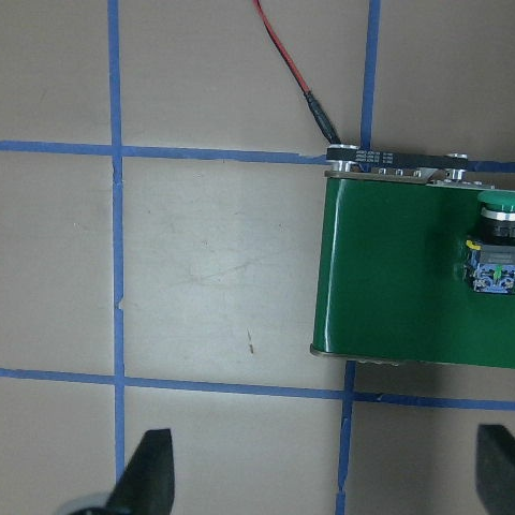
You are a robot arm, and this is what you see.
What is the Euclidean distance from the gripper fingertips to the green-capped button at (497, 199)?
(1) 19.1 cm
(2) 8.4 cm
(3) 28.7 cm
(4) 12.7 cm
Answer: (3)
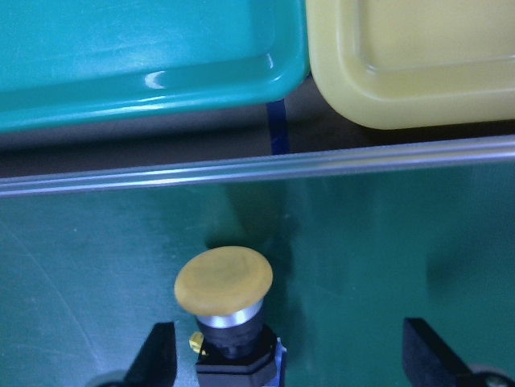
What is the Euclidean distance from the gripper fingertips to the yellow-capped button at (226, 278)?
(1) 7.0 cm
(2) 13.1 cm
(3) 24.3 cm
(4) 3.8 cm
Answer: (4)
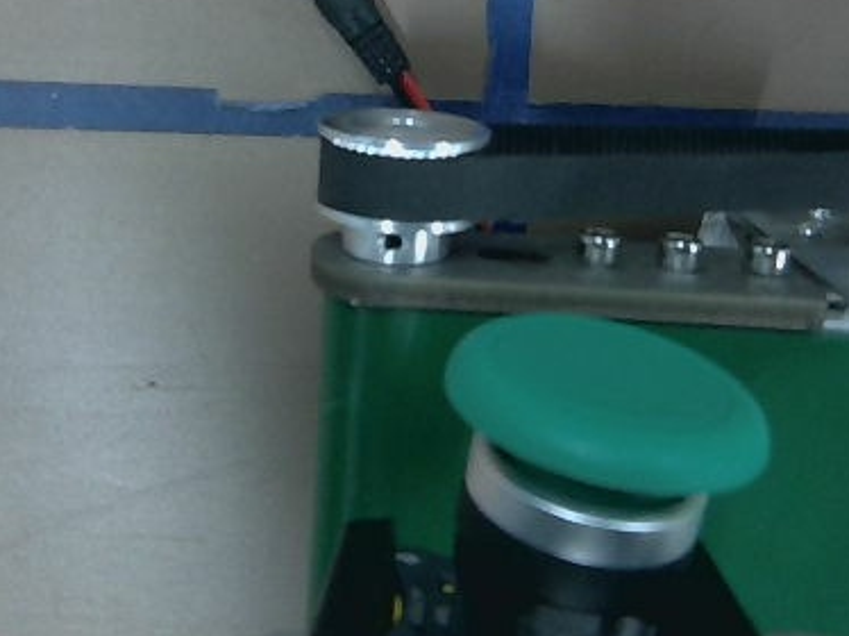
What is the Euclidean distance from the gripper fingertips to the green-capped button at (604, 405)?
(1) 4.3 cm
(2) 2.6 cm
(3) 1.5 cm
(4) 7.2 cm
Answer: (1)
